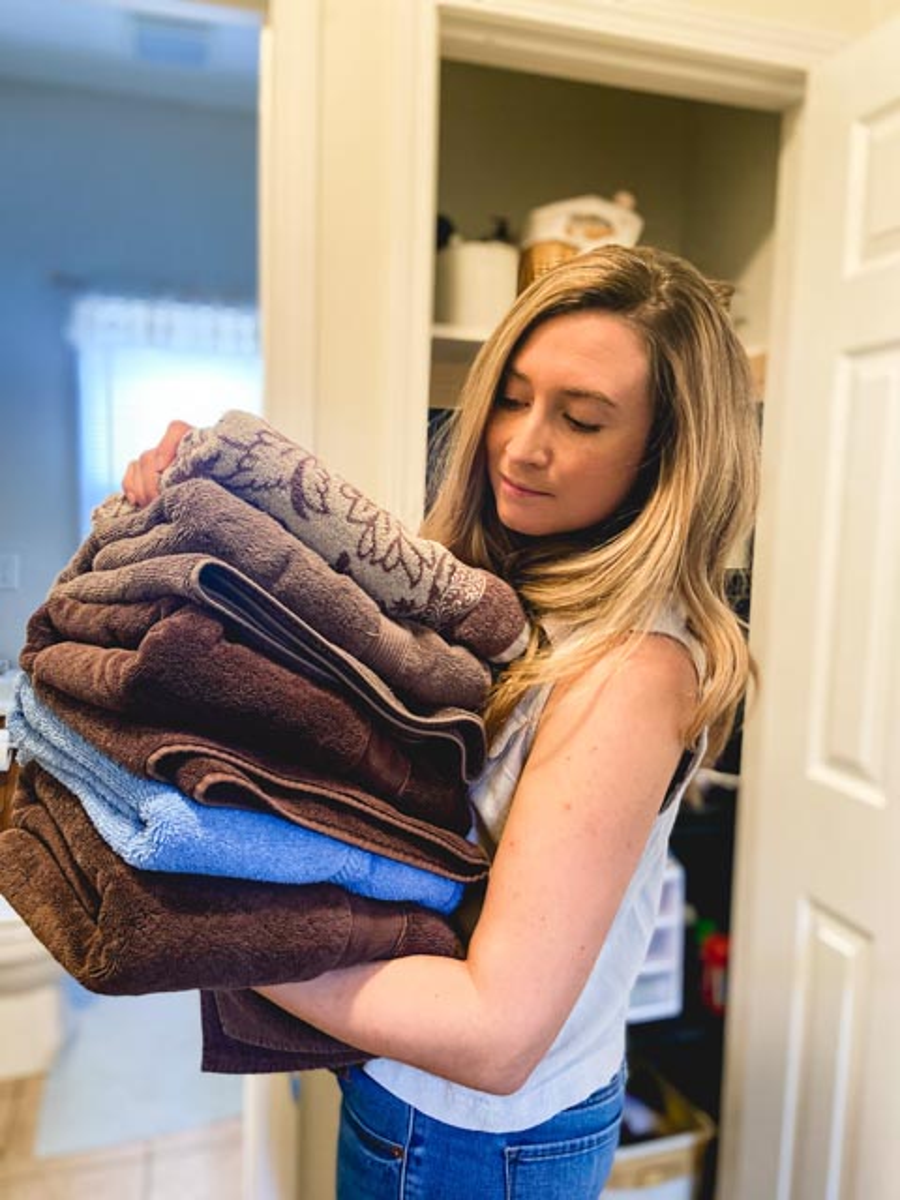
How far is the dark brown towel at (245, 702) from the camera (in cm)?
43.2
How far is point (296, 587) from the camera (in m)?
0.444
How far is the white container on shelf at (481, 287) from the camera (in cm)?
104.9
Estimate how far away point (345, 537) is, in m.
0.461
